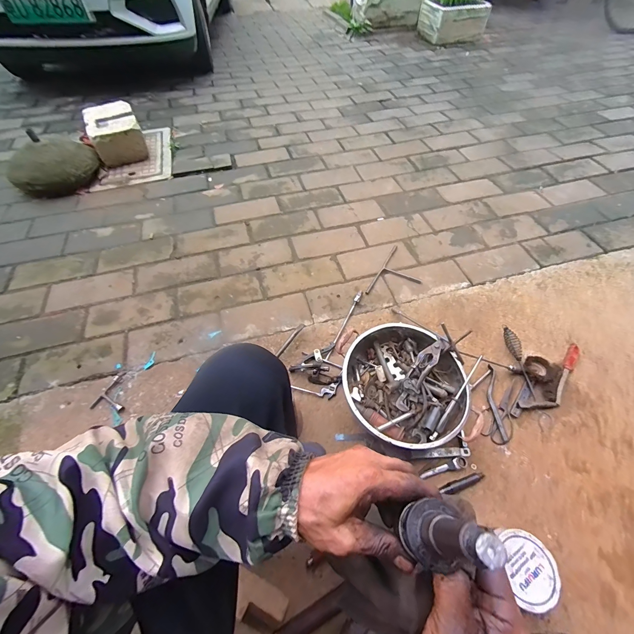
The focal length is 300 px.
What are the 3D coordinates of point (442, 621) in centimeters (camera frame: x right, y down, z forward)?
(9.0, 21.9, 21.7)

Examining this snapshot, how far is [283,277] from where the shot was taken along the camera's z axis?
1.148m

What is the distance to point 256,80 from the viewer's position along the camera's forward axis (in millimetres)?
2226

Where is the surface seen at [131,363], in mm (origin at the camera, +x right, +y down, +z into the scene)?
(-583, 147, 948)

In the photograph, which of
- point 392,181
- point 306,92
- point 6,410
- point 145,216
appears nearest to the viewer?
point 6,410

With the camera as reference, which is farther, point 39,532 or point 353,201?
point 353,201

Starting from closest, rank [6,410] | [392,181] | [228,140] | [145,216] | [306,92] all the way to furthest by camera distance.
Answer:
[6,410]
[145,216]
[392,181]
[228,140]
[306,92]

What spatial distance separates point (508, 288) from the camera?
1.127m

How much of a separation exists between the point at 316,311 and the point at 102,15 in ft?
6.349

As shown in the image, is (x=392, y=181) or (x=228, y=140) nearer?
(x=392, y=181)

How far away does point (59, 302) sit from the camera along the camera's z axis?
107.2cm

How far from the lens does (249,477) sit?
26.3cm

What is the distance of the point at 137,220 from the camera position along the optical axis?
4.314ft

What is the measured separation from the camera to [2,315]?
1.055 meters

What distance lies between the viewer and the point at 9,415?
2.842ft

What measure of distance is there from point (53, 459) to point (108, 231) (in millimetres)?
1284

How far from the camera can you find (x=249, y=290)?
1115 millimetres

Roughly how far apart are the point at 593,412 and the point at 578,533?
339 millimetres

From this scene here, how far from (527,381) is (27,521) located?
1.089 meters

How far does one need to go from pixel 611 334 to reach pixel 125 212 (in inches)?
77.17

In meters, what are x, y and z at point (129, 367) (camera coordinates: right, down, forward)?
(-0.586, 0.156, 0.942)

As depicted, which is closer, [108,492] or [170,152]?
[108,492]

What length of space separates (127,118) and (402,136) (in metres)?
1.448
